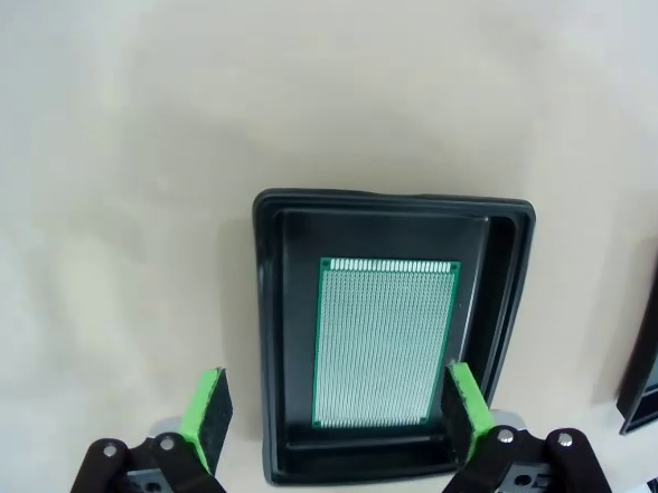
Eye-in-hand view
The distance from the camera to the spot at 413,104 is 19.4 cm.
Ranking the spot at 139,487 and the spot at 620,294 by depth, the farther comes out as the spot at 620,294.
Looking at the spot at 466,429 and the spot at 652,77, what sits nearer the lens is the spot at 466,429.
The distance from the camera to the spot at 345,129 is 19.6 cm.
The segment joining the spot at 620,294 and the spot at 413,104 has a length of 21.0 cm.
The estimated depth of the spot at 619,128 from the camera is 20.3 cm.
